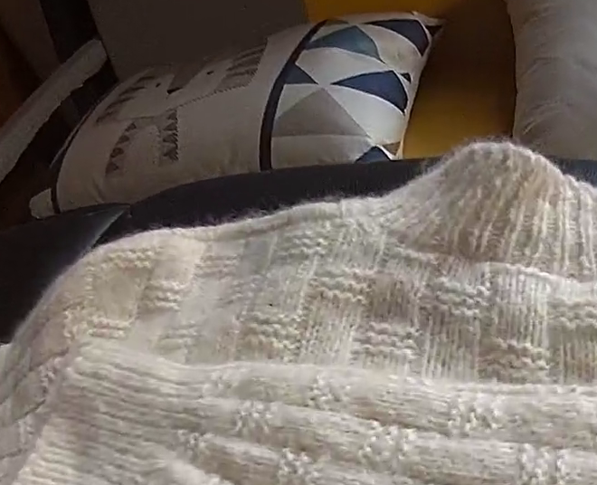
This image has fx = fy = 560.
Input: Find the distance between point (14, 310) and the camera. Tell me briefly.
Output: Estimated at 32.0 cm.
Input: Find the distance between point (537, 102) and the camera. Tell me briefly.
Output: Estimated at 47.9 cm.
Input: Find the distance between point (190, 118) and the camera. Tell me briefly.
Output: Estimated at 62.3 cm.
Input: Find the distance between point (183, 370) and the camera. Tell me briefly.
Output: Estimated at 18.9 cm.
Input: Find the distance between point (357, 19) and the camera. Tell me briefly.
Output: Estimated at 67.0 cm.
